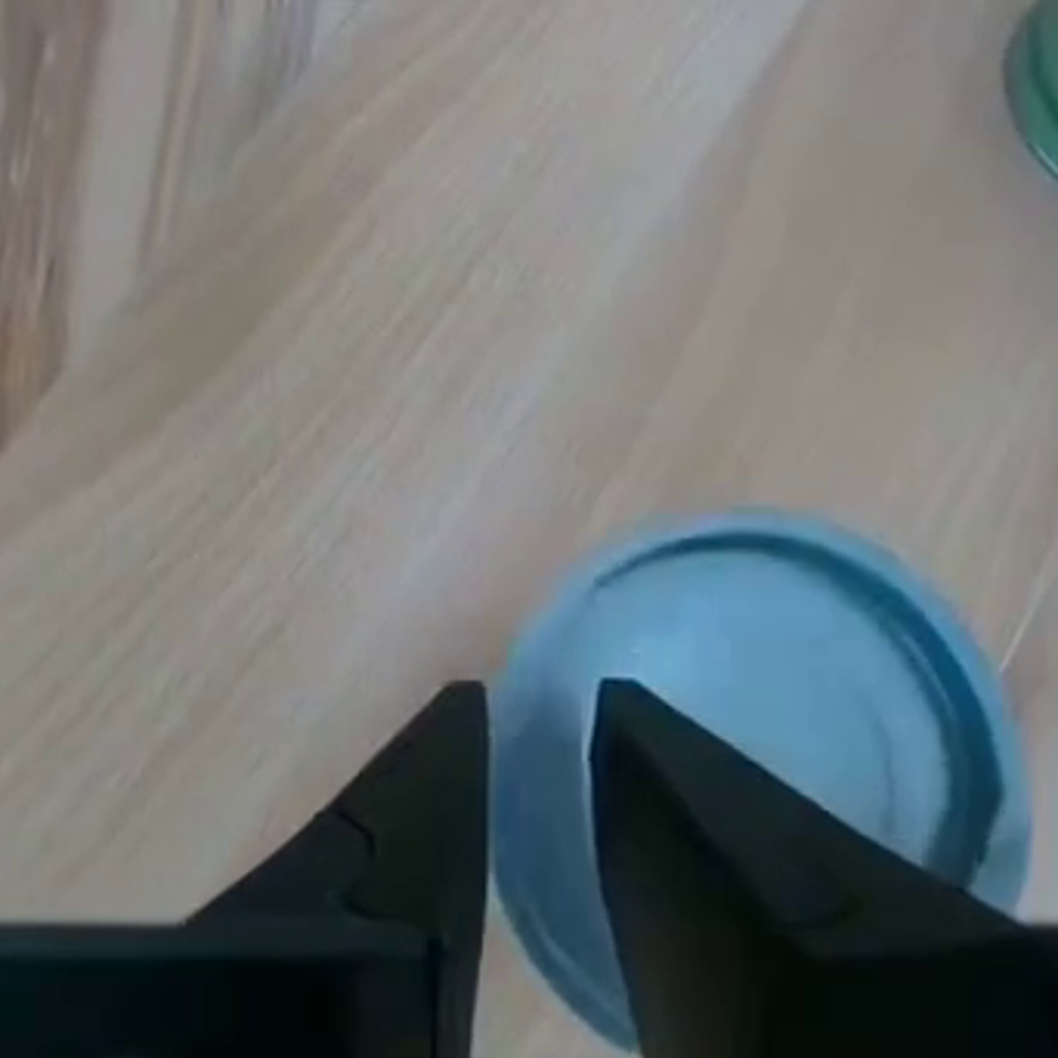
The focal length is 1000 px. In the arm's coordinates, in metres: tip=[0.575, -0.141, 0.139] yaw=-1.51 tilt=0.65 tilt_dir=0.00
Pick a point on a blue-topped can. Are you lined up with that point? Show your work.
Blue-topped can: pixel (802, 722)
Going straight down, the gripper lands at: (545, 724)
Offset right in the picture ≈ 0.029 m
Offset up in the picture ≈ 0.001 m
Picture right, in the arm's axes = (cos(yaw), sin(yaw)) = (cos(-1.51), sin(-1.51)) = (0.061, -0.998)
Picture up, in the arm's axes = (-sin(yaw), cos(yaw)) = (0.998, 0.061)
Move = offset right × picture right + offset up × picture up = 0.029 × (0.061, -0.998) + 0.001 × (0.998, 0.061) = (0.003, -0.029) m
Goal = tip + move = (0.575, -0.141) + (0.003, -0.029) = (0.578, -0.170) m
Distance to move = √(0.003² + (-0.029)²) = 0.029 m
Lined up (within 0.02 m)? 0.029 ≥ 0.02, so no
